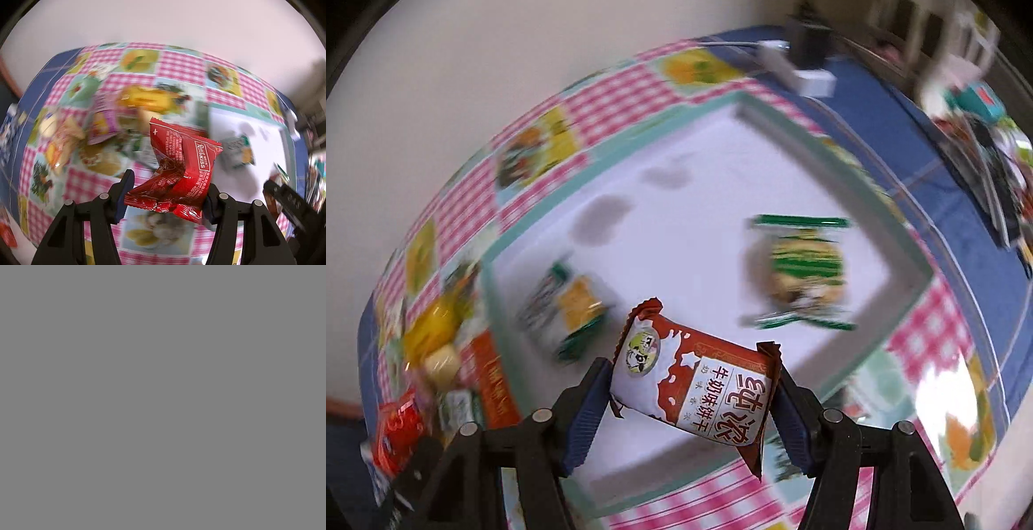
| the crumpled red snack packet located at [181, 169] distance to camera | 8 centimeters |
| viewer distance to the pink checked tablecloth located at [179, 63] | 29 centimeters |
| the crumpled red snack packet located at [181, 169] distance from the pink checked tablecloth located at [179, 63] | 31 centimeters |
